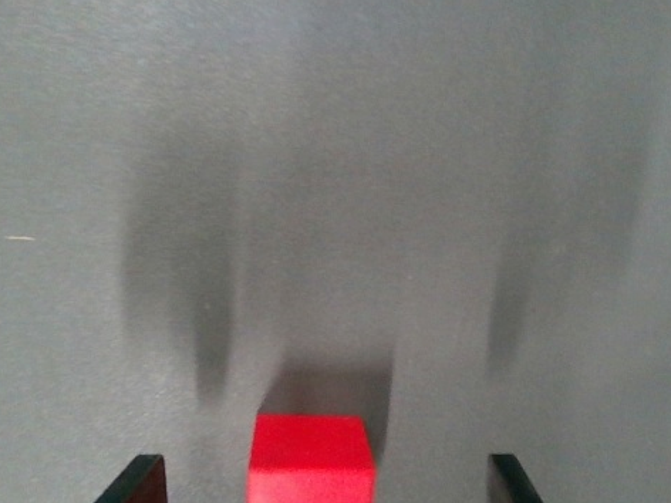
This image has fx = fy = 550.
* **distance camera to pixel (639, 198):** 18.3 centimetres
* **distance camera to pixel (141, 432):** 17.6 centimetres
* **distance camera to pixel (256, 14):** 16.6 centimetres
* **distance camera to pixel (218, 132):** 16.8 centimetres
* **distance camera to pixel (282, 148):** 17.0 centimetres
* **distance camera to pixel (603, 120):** 17.9 centimetres
